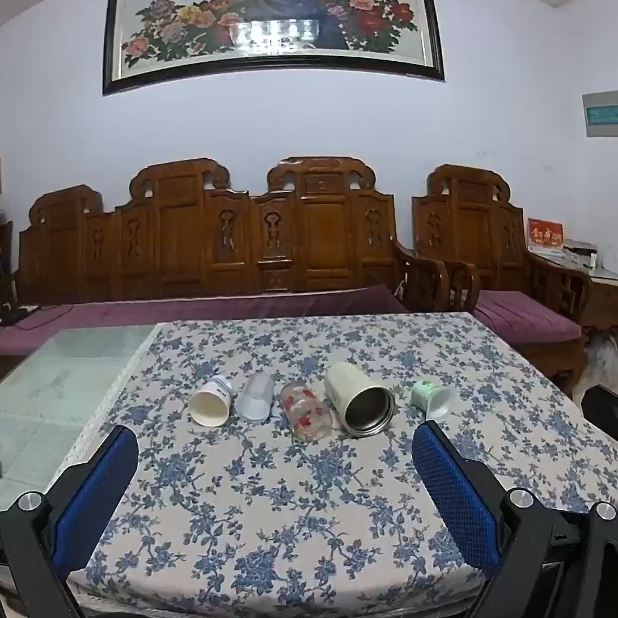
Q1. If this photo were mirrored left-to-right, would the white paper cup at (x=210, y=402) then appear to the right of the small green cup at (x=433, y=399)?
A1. yes

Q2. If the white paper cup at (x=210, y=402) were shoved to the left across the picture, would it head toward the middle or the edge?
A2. the edge

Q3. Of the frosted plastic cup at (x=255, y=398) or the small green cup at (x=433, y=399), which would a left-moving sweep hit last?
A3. the frosted plastic cup

